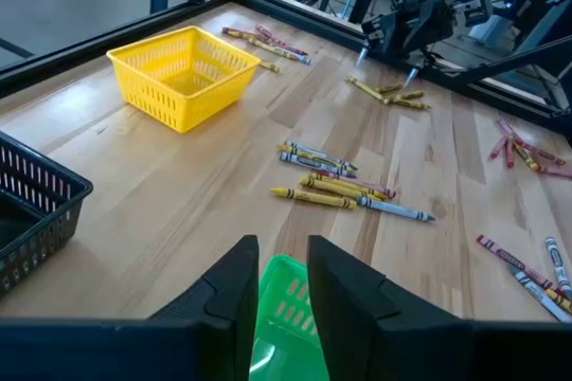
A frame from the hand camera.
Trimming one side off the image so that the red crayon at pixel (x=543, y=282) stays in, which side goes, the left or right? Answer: left
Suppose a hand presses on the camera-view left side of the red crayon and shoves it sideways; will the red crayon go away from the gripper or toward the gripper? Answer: away from the gripper
